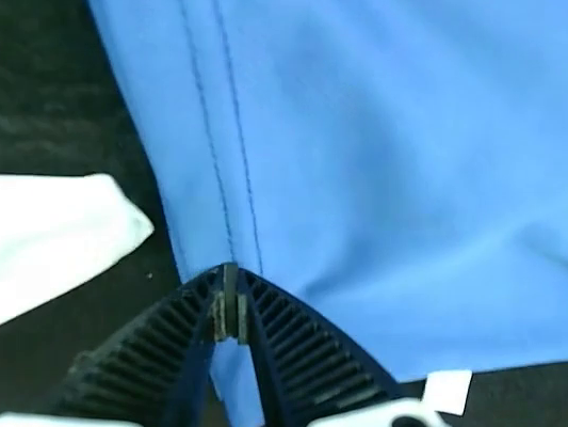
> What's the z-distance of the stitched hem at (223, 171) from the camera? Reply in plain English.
128 millimetres from the camera.
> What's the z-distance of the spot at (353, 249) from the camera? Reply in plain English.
148 millimetres from the camera.
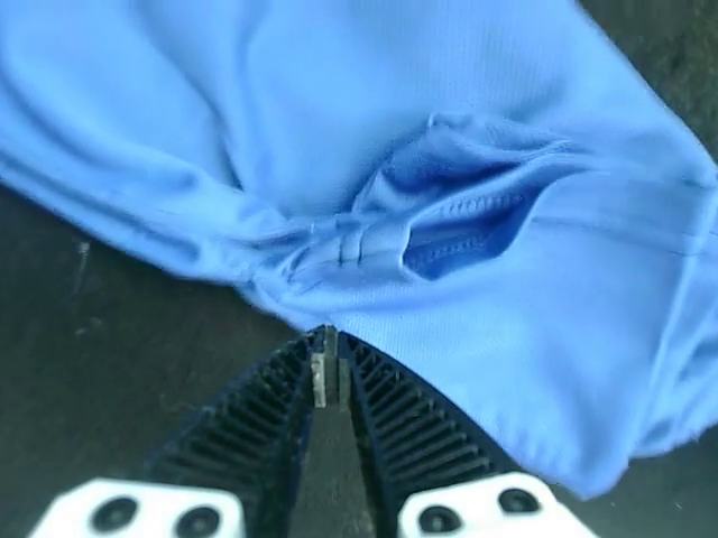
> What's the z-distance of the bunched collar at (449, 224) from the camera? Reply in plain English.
161 millimetres from the camera.
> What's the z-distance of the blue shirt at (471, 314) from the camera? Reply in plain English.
169 millimetres from the camera.
